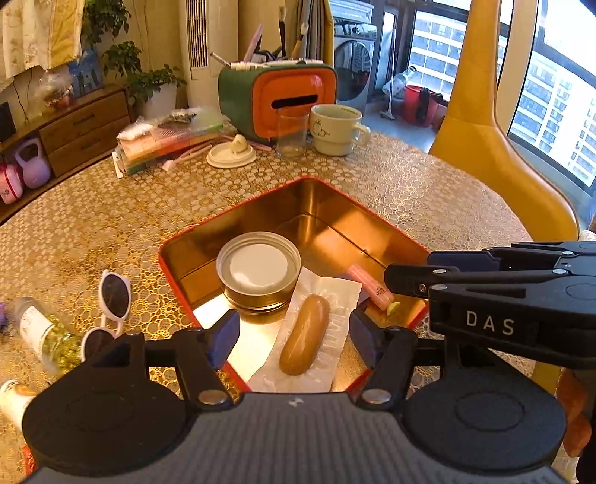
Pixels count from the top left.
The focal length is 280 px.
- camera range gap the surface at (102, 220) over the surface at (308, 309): 11.3 cm
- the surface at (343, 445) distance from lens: 4.4 cm
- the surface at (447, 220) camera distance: 35.8 cm
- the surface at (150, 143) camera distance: 40.6 cm
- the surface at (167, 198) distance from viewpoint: 37.1 cm
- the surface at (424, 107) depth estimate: 204.5 cm
